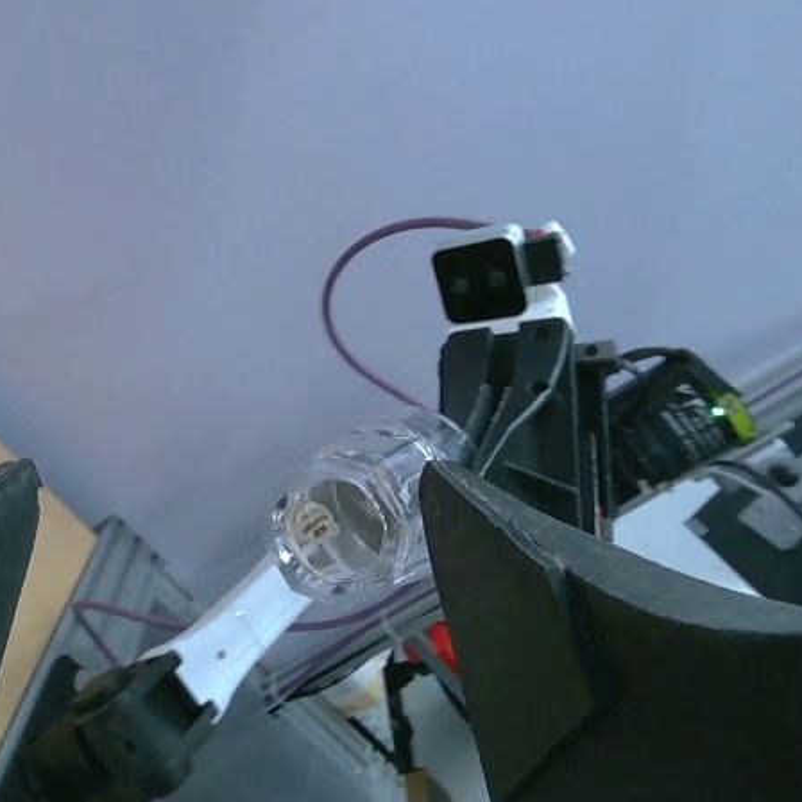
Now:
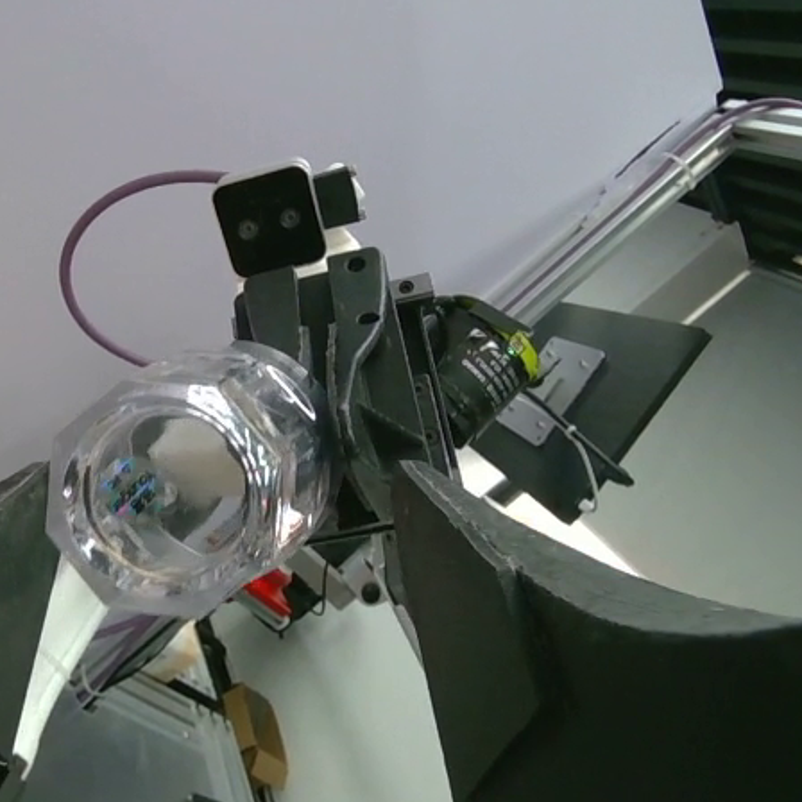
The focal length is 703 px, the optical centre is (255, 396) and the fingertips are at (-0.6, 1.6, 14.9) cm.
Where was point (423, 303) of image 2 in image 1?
[604, 366]
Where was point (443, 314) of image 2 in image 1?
[656, 365]
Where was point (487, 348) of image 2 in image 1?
[692, 405]
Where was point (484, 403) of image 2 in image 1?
[679, 456]
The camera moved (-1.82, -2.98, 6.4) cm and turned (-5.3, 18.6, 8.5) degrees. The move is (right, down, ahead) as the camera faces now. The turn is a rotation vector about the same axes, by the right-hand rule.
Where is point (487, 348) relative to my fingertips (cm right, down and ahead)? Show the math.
In image 1: (692, 405)
Lens distortion: small
Without the rotation = (692, 405) rotated by (5.3, -18.6, -8.5) degrees = (416, 301)
Disparity in x = 416 − 487 = -71 px
Pixels from centre = 416 − 255 = 161 px
Depth = (focal length × move right − pixels from centre × move ahead) ÷ disparity = (703 × (-1.82) − 161 × 6.4) ÷ (-71) = (-1279.46 − 1030.4) ÷ (-71) = -2309.86 ÷ (-71) = 32.5 cm
Right of the camera = (x − centre x) × depth ÷ focal length = (487 − 255) × 32.5 ÷ 703 = 10.7 cm
Down from the camera = (y − centre y) × depth ÷ focal length = (348 − 396) × 32.5 ÷ 703 = -2.2 cm
From the fingertips = (right, down, depth) − fingertips = (10.7, -2.2, 32.5) − (-0.6, 1.6, 14.9) = (11.3, -3.8, 17.6) cm
Is that point where the fingertips would close? no
